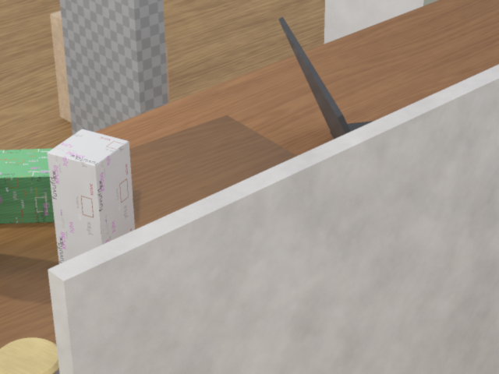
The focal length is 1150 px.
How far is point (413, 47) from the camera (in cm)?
217.2
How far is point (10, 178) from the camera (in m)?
1.59
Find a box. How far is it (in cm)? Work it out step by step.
Pixel: (90, 192)
Endpoints: (52, 198), (131, 190)
Apparent size = √((131 - 52)² + (198 - 190)²) = 79 px
Actual size ≈ 9.6 cm
Depth = focal length × actual size / apparent size = 1150 × 9.6 / 79 = 139.7 cm
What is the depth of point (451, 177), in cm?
110.8
